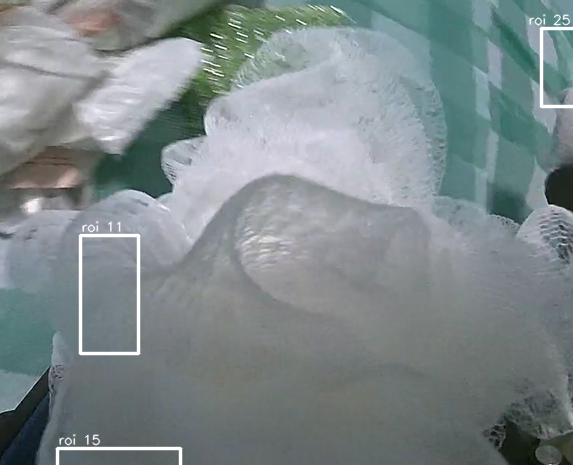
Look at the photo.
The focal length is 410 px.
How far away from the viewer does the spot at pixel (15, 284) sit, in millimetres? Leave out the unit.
105

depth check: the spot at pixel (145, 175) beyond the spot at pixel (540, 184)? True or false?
false

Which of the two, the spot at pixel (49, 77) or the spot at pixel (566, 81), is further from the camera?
spot at pixel (566, 81)

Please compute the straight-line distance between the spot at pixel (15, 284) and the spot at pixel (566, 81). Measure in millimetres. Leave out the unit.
338

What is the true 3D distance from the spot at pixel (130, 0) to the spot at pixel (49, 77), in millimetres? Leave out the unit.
28

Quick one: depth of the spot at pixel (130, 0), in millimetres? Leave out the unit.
84

